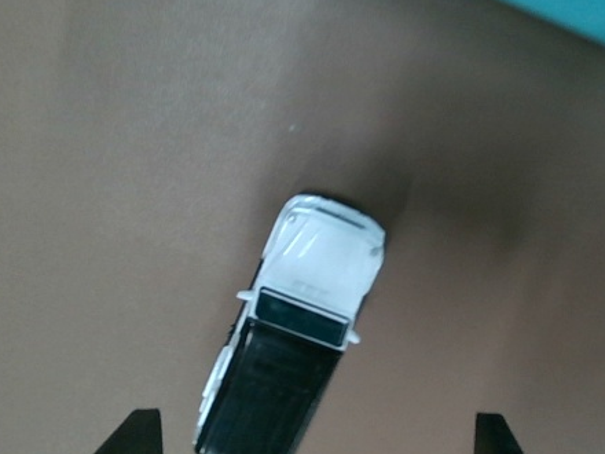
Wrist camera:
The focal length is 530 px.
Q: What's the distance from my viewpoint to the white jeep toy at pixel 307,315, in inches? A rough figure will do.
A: 9 inches
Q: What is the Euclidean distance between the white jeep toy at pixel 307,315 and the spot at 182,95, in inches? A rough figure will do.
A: 4 inches
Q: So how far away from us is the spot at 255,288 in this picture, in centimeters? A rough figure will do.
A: 23 centimeters
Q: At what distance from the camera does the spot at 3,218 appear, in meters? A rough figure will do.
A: 0.27 meters
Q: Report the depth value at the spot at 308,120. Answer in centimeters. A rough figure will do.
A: 24 centimeters
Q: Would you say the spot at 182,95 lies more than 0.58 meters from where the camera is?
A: no
